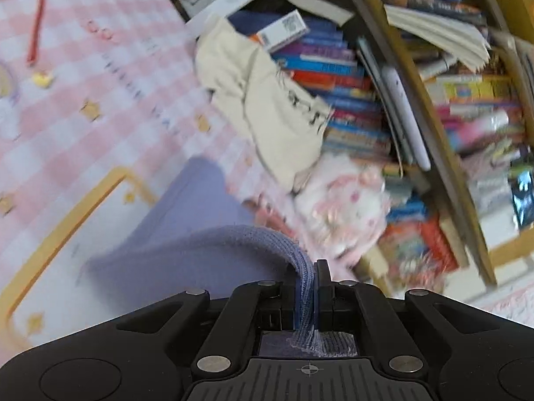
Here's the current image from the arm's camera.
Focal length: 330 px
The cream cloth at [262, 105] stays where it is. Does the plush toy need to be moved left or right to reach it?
Left

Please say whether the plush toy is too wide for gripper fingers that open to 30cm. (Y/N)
N

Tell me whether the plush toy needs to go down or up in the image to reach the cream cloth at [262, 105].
Up

